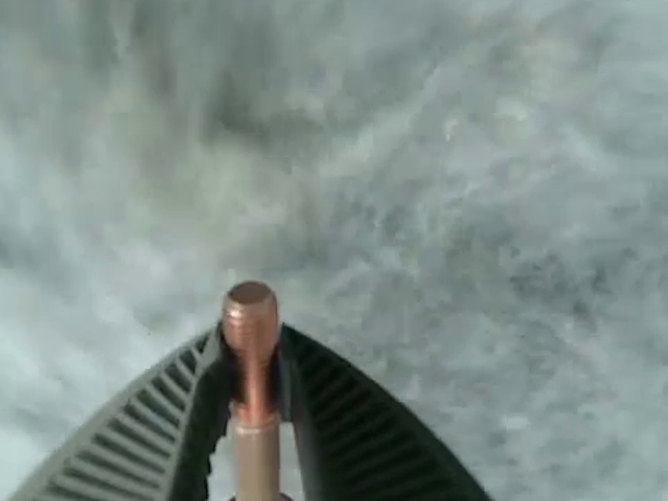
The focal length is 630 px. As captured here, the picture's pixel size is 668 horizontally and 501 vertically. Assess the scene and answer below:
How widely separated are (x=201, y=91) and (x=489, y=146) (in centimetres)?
5.8

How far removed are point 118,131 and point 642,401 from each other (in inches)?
5.22

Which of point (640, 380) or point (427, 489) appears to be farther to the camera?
point (640, 380)

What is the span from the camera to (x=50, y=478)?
8.5cm

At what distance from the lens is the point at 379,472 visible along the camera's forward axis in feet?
0.293

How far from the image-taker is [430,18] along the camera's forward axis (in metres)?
0.118

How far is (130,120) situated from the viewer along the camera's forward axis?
4.84 inches

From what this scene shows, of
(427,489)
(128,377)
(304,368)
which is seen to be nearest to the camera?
(427,489)

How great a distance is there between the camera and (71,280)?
13.5 centimetres

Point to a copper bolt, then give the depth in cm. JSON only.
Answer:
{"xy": [255, 416], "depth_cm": 11.9}

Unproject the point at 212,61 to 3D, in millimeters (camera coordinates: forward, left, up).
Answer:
(119, 23, 36)

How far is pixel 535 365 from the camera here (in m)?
0.147

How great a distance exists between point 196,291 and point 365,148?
1.88 inches

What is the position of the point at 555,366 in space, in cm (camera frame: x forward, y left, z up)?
(14.7, -5.1, -2.7)

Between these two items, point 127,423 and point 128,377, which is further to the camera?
point 128,377

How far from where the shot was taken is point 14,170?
0.126 metres

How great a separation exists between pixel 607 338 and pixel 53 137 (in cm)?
12.7

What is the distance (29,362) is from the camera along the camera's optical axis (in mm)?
142
